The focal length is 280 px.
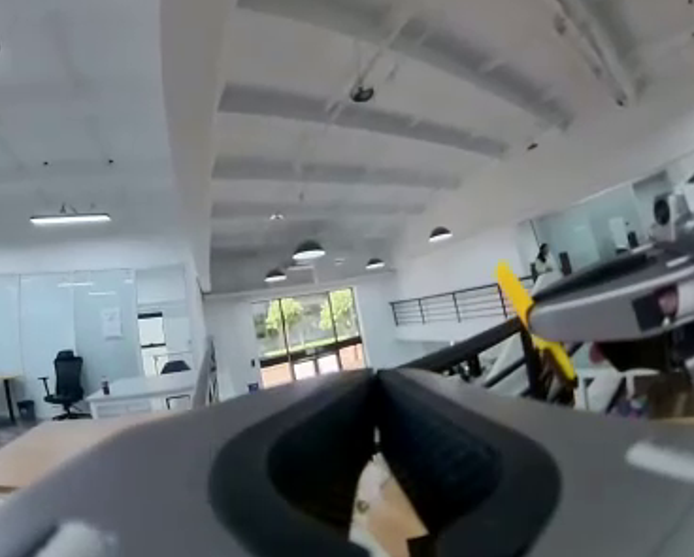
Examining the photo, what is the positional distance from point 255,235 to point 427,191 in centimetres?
429.0

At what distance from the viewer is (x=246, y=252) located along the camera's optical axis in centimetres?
704.4

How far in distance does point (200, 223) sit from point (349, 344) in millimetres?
5932

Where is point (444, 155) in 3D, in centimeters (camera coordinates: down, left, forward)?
(-245.0, -196.3, 517.5)

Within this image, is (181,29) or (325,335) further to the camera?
(325,335)

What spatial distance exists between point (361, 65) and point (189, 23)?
2.626 m

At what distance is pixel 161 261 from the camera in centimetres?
464.1

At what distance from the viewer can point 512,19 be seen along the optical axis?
1.882 metres

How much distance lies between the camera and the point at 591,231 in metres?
5.270

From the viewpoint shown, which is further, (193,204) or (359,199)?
(359,199)

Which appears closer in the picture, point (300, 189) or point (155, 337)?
point (300, 189)

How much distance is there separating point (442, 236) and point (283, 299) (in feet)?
13.764

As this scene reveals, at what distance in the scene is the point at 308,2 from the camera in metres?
1.669

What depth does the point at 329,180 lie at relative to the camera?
4.945 meters

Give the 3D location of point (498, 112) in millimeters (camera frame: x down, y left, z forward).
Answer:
(-2726, -2548, 3848)

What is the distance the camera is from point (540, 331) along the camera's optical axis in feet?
0.519

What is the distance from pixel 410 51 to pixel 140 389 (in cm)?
413.0

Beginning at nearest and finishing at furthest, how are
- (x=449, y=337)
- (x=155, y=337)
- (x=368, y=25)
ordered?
(x=368, y=25), (x=155, y=337), (x=449, y=337)

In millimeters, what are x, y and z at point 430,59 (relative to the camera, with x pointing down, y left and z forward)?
(-2264, -860, 2342)

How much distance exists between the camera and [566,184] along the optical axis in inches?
177.56

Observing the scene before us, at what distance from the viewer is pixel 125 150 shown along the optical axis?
3152 mm

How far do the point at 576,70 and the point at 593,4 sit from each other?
1.557 metres

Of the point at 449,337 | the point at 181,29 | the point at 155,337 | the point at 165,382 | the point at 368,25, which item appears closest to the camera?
the point at 181,29
